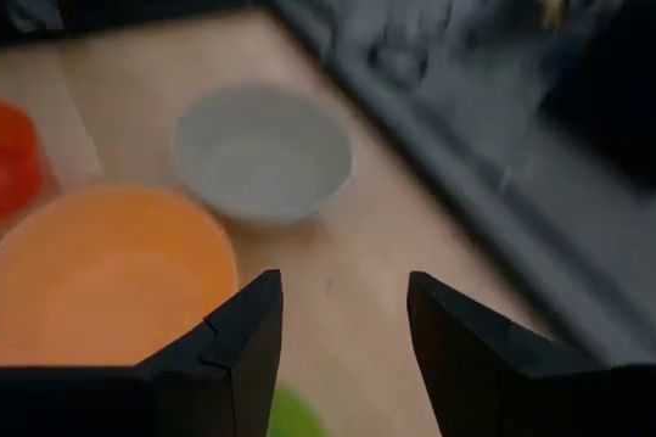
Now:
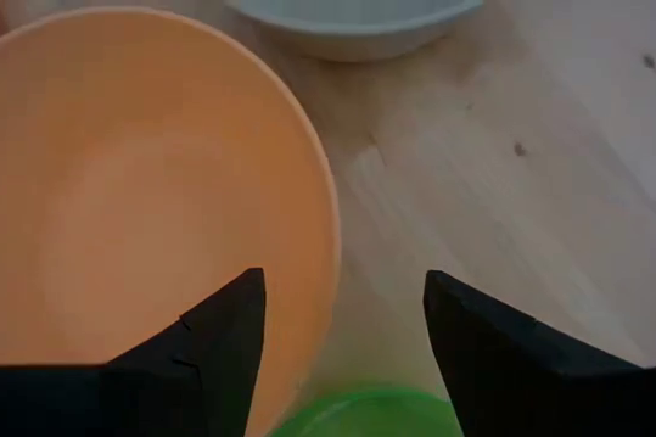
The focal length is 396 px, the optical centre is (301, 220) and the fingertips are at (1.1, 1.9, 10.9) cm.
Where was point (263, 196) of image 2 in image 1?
[198, 292]
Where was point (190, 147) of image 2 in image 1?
[159, 262]
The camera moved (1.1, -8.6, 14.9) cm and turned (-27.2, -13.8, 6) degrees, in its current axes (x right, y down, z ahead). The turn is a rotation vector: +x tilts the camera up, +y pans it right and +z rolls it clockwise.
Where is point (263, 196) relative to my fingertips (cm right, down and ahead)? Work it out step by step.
Match in image 1: (198, 292)
Lens distortion: small
Corrected for the turn = (198, 292) rotated by (27.2, 13.8, -6) degrees = (294, 105)
Shift in y = 105 - 196 = -91 px
Pixels from centre = 105 - 220 = -115 px
Depth = (focal length * move down - pixels from centre * move ahead) / shift = (396 * (-8.6) - (-115) * 14.9) / (-91) = (-3405.6 - (-1713.5)) / (-91) = -1692.1 / (-91) = 18.6 cm
Right of the camera = (x - centre x) * depth / focal length = (263 - 301) * 18.6 / 396 = -1.8 cm
Down from the camera = (y - centre y) * depth / focal length = (196 - 220) * 18.6 / 396 = -1.1 cm
Offset = (right, down, depth) - fingertips = (-1.8, -1.1, 18.6) - (1.1, 1.9, 10.9) = (-2.9, -3.0, 7.7) cm
Between the fingers? no
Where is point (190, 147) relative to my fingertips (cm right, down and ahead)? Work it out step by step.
Match in image 1: (159, 262)
Lens distortion: small
Corrected for the turn = (159, 262) rotated by (27.2, 13.8, -6) degrees = (251, 80)
Shift in y = 80 - 147 = -67 px
Pixels from centre = 80 - 220 = -140 px
Depth = (focal length * move down - pixels from centre * move ahead) / shift = (396 * (-8.6) - (-140) * 14.9) / (-67) = (-3405.6 - (-2086)) / (-67) = -1319.6 / (-67) = 19.7 cm
Right of the camera = (x - centre x) * depth / focal length = (190 - 301) * 19.7 / 396 = -5.5 cm
Down from the camera = (y - centre y) * depth / focal length = (147 - 220) * 19.7 / 396 = -3.6 cm
Offset = (right, down, depth) - fingertips = (-5.5, -3.6, 19.7) - (1.1, 1.9, 10.9) = (-6.6, -5.5, 8.8) cm
Between the fingers? no
